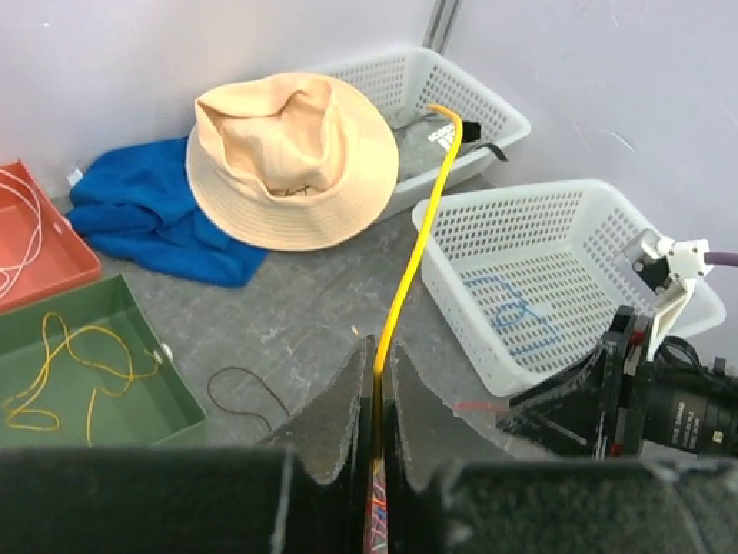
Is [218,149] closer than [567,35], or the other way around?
[218,149]

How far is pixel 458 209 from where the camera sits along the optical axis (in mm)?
703

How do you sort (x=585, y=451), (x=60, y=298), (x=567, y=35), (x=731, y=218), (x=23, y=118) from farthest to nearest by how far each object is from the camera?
1. (x=567, y=35)
2. (x=731, y=218)
3. (x=23, y=118)
4. (x=60, y=298)
5. (x=585, y=451)

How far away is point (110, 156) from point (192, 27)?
190 mm

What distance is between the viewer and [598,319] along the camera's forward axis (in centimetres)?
75.6

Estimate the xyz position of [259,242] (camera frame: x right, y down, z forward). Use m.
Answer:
(-0.134, -0.042, 0.692)

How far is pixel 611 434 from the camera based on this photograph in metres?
0.351

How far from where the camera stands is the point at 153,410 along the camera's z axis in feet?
1.771

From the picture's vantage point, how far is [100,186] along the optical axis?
670mm

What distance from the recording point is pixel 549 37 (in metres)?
0.802

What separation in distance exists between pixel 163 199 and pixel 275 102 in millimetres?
178

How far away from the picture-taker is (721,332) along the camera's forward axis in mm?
757

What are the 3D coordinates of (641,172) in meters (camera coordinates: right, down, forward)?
(0.379, -0.146, 0.766)

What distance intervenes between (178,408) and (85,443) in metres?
0.083

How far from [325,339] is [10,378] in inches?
12.13

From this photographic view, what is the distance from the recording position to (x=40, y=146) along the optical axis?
66.3 cm

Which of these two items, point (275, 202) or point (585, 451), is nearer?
point (585, 451)

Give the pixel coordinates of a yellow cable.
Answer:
(418,244)
